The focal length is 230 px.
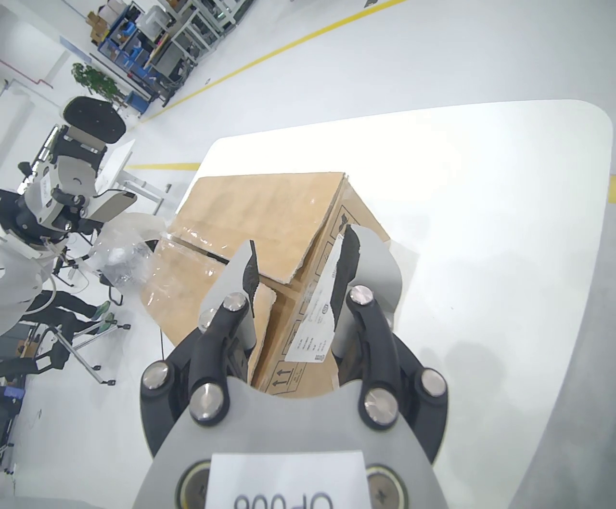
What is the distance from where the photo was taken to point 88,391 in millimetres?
1953

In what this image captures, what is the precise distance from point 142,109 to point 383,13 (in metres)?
4.99

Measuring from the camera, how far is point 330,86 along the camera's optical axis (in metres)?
1.66

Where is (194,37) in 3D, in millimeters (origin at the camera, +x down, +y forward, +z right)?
(-3348, 3550, -1725)

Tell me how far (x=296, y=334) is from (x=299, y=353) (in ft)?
0.08

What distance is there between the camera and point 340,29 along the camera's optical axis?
73.82 inches

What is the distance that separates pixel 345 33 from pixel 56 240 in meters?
2.42

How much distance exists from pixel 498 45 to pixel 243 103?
2.10 meters

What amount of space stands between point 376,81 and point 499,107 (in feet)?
4.54

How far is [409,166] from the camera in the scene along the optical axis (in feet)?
1.19

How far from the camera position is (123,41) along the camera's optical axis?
3485 mm

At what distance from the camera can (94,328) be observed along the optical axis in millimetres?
2001

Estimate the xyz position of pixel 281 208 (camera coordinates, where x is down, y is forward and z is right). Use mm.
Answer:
(-38, 252, -21)

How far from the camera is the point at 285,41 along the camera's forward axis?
2378mm

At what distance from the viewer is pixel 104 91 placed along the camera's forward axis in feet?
13.23

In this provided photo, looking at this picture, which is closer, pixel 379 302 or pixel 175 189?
pixel 379 302

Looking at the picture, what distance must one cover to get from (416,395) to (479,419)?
9.76 inches

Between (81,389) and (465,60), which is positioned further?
(81,389)

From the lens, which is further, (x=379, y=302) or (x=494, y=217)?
(x=494, y=217)

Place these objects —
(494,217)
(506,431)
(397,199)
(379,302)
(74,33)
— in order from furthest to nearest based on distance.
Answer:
(74,33)
(397,199)
(494,217)
(506,431)
(379,302)

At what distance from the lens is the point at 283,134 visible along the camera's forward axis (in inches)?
24.26

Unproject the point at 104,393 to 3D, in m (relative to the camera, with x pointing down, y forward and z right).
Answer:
(1.242, 1.792, -1.624)

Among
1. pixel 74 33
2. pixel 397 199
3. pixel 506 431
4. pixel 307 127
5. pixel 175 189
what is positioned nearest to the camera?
pixel 506 431
